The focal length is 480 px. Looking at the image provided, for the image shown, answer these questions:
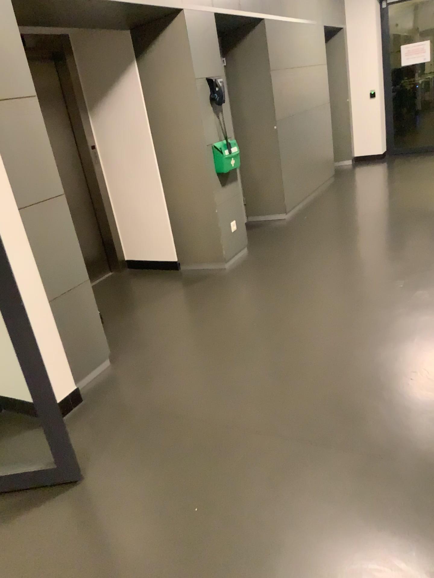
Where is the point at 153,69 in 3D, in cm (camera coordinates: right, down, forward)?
(-51, -173, 394)

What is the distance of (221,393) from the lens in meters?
2.55

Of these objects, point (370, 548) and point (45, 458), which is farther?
point (45, 458)

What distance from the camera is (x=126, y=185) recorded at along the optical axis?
4461mm

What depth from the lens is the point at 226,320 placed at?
3.37m

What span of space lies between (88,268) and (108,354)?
170 centimetres

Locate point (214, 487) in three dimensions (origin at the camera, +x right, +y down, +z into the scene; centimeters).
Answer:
(0, 82, 193)

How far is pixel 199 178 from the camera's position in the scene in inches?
163

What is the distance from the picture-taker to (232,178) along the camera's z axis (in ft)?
14.5

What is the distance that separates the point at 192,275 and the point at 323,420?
7.80ft

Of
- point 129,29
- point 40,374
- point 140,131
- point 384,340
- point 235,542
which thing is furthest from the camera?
point 140,131

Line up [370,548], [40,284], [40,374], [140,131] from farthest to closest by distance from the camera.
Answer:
[140,131], [40,284], [40,374], [370,548]

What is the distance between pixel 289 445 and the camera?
2086 mm

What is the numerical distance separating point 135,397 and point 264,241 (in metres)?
2.70

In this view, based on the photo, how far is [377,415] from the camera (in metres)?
2.17

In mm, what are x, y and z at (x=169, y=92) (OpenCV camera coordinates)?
(-376, -1542, 3916)

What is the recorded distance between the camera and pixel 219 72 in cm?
415

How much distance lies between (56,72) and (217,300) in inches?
95.3

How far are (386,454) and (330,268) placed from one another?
86.2 inches

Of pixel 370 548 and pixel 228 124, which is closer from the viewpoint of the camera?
pixel 370 548

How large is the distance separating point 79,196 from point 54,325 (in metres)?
2.19

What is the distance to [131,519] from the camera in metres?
1.85

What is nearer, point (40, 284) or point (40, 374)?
point (40, 374)
